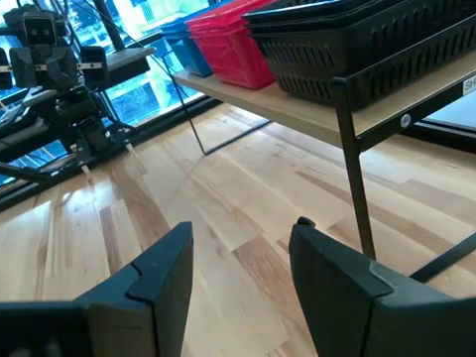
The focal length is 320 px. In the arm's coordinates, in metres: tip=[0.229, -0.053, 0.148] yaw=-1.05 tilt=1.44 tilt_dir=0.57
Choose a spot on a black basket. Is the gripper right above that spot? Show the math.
Black basket: at (304, 63)
Where the gripper would land: below the image
Error right in the image ≈ 0.057 m
Error up in the image ≈ 0.128 m
Image right, in the arm's axes = (cos(yaw), sin(yaw)) = (cos(-1.05), sin(-1.05)) = (0.498, -0.867)
Image up, in the arm's axes = (-sin(yaw), cos(yaw)) = (0.867, 0.498)
Move = error right × image right + error up × image up = 0.057 × (0.498, -0.867) + 0.128 × (0.867, 0.498) = (0.139, 0.014) m
Goal = tip + move = (0.229, -0.053) + (0.139, 0.014) = (0.368, -0.039) m
Distance to move = √(0.139² + 0.014²) = 0.140 m
Lined up (within 0.02 m)? 0.140 ≥ 0.02, so no
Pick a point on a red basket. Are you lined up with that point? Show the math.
Red basket: at (230, 50)
Where the gripper would land: below the image
Error right in the image ≈ 0.015 m
Error up in the image ≈ 0.216 m
Image right, in the arm's axes = (cos(yaw), sin(yaw)) = (cos(-1.05), sin(-1.05)) = (0.498, -0.867)
Image up, in the arm's axes = (-sin(yaw), cos(yaw)) = (0.867, 0.498)
Move = error right × image right + error up × image up = 0.015 × (0.498, -0.867) + 0.216 × (0.867, 0.498) = (0.195, 0.095) m
Goal = tip + move = (0.229, -0.053) + (0.195, 0.095) = (0.424, 0.042) m
Distance to move = √(0.195² + 0.095²) = 0.217 m
Lined up (within 0.02 m)? 0.217 ≥ 0.02, so no
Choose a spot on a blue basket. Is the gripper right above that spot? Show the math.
Blue basket: at (175, 33)
Where the gripper would land: below the image
Error right in the image ≈ -0.045 m
Error up in the image ≈ 0.366 m
Image right, in the arm's axes = (cos(yaw), sin(yaw)) = (cos(-1.05), sin(-1.05)) = (0.498, -0.867)
Image up, in the arm's axes = (-sin(yaw), cos(yaw)) = (0.867, 0.498)
Move = error right × image right + error up × image up = -0.045 × (0.498, -0.867) + 0.366 × (0.867, 0.498) = (0.295, 0.221) m
Goal = tip + move = (0.229, -0.053) + (0.295, 0.221) = (0.524, 0.168) m
Distance to move = √(0.295² + 0.221²) = 0.369 m
Lined up (within 0.02 m)? 0.369 ≥ 0.02, so no
